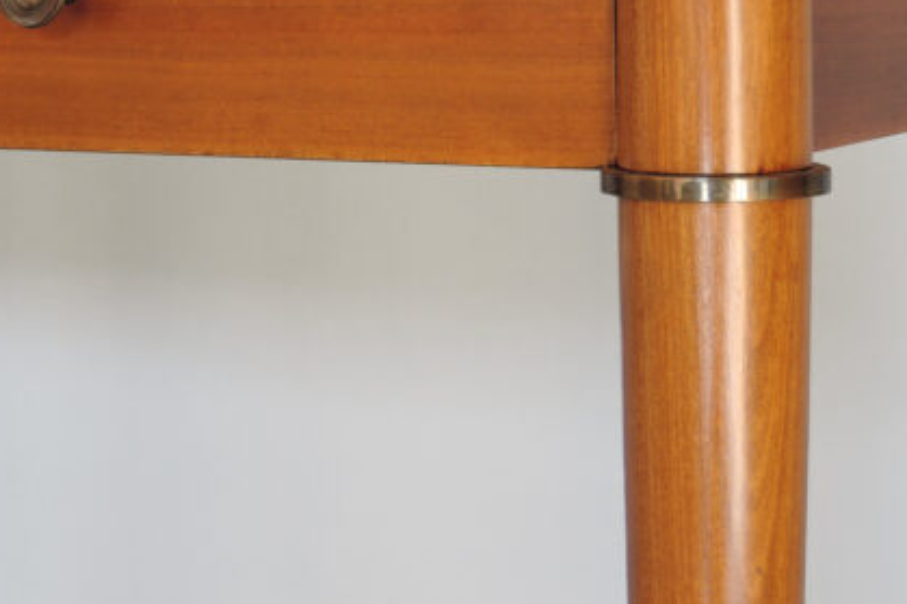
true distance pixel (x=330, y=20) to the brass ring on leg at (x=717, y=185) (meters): 0.136
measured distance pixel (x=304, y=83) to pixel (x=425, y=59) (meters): 0.043
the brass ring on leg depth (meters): 0.909
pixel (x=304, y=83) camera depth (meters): 0.982
